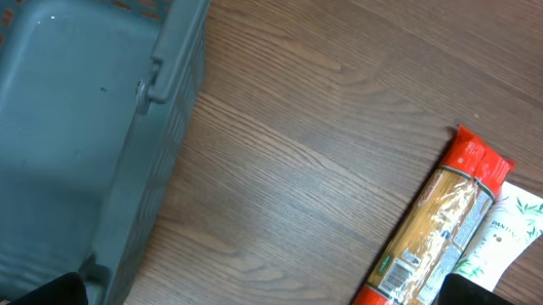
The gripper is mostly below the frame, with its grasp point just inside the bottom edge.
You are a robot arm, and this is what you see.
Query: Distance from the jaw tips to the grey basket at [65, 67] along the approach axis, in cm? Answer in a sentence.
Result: Along the gripper's pointing direction, the grey basket at [65, 67] lies ahead of the fingertips by 36.2 cm.
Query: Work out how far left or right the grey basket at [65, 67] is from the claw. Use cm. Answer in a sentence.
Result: Centering the tool tip on the grey basket at [65, 67] calls for a sideways translation of 24.2 cm to the left.
